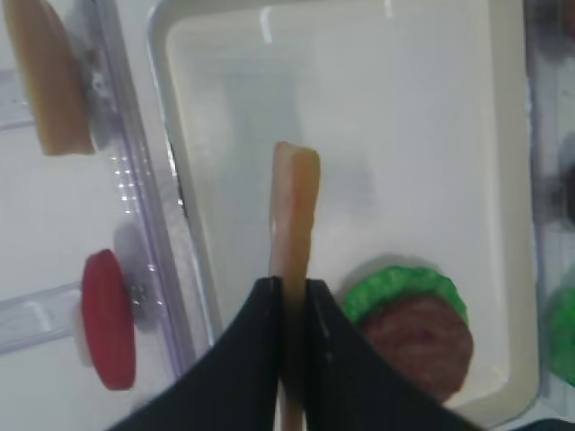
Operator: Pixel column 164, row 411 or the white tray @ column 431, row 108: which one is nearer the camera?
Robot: pixel column 164, row 411
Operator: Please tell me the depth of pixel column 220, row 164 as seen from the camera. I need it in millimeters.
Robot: 298 millimeters
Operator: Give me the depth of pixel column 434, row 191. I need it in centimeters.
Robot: 33.5 centimeters
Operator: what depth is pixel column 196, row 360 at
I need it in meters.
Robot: 0.310 meters
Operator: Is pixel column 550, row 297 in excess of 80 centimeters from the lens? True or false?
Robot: false
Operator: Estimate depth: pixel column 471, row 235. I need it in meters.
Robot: 0.349 meters
